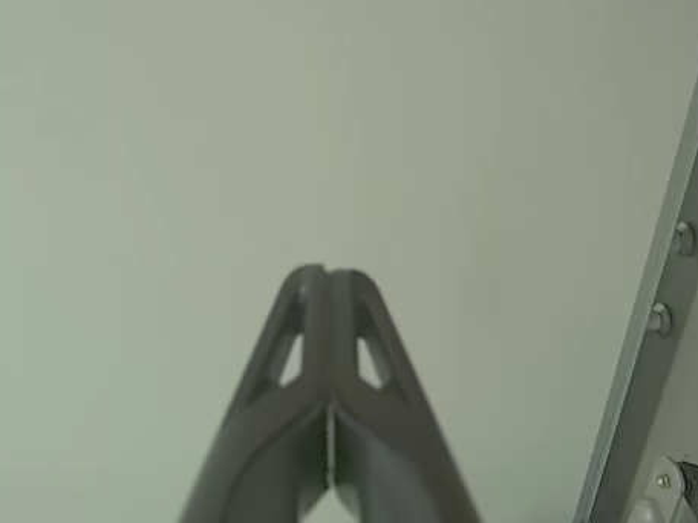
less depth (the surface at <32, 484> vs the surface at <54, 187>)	The surface at <54, 187>
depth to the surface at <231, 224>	695 mm
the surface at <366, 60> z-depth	634 mm
